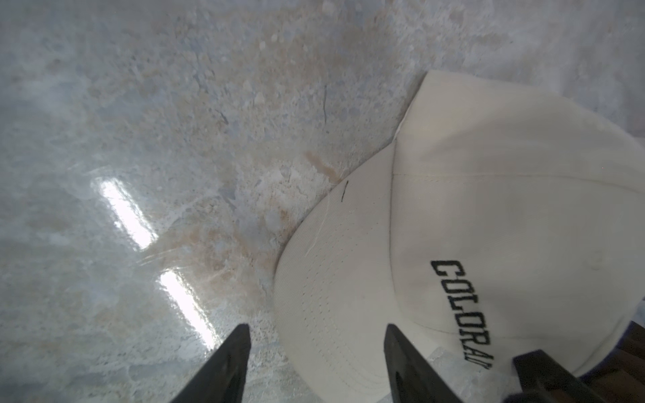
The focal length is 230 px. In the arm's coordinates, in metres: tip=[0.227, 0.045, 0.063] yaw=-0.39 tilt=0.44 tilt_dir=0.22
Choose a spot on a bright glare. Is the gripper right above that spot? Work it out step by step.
Bright glare: at (133, 221)
Where the gripper would land: (289, 272)
Gap right in the image ~ -0.076 m
Gap up in the image ~ 0.039 m
Image right, in the arm's axes = (cos(yaw), sin(yaw)) = (cos(-0.39), sin(-0.39)) = (0.925, -0.380)
Image up, in the arm's axes = (-sin(yaw), cos(yaw)) = (0.380, 0.925)
Move = gap right * image right + gap up * image up = -0.076 * (0.925, -0.380) + 0.039 * (0.380, 0.925) = (-0.055, 0.065) m
New position = tip + move = (0.227, 0.045) + (-0.055, 0.065) = (0.172, 0.110) m
Distance to move = sqrt((-0.055)**2 + 0.065**2) = 0.085 m
Lined up (within 0.02 m)? 0.085 >= 0.02, so no
